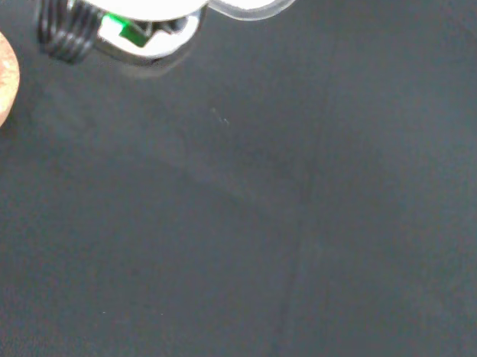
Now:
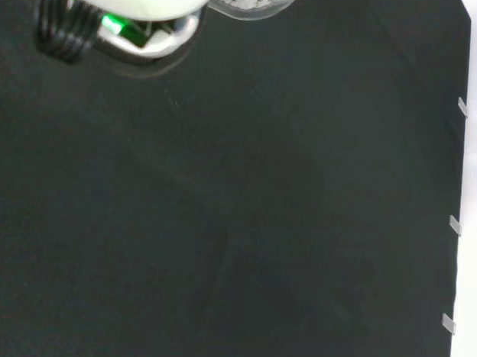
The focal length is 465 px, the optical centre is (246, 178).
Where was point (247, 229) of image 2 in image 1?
[318, 233]
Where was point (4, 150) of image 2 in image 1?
[68, 189]
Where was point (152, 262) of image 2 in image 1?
[224, 277]
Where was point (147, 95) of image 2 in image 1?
[195, 117]
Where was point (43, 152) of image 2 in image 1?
[104, 185]
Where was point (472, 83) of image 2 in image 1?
out of view
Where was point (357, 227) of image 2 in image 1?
[444, 217]
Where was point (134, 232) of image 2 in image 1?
[202, 250]
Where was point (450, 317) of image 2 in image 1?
out of view
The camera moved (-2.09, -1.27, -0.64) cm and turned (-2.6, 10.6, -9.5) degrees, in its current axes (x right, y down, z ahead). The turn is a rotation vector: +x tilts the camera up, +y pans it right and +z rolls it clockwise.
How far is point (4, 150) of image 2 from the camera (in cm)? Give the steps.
Match in image 1: (68, 189)
Lens distortion: small
With the camera's turn undone = (68, 189) rotated by (2.6, -10.6, 9.5) degrees = (-37, 128)
Parallax in x = -37 - 4 = -41 px
Pixels from centre = -37 - 246 = -283 px
Depth = (focal length × move right - pixels from centre × move ahead) / parallax = (465 × (-2.09) - (-283) × (-0.64)) / (-41) = (-971.85 - 181.12) / (-41) = -1152.97 / (-41) = 28.1 cm
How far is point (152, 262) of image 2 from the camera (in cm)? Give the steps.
Match in image 1: (224, 277)
Lens distortion: small
With the camera's turn undone = (224, 277) rotated by (2.6, -10.6, 9.5) degrees = (122, 245)
Parallax in x = 122 - 152 = -30 px
Pixels from centre = 122 - 246 = -124 px
Depth = (focal length × move right - pixels from centre × move ahead) / parallax = (465 × (-2.09) - (-124) × (-0.64)) / (-30) = (-971.85 - 79.36) / (-30) = -1051.21 / (-30) = 35.0 cm
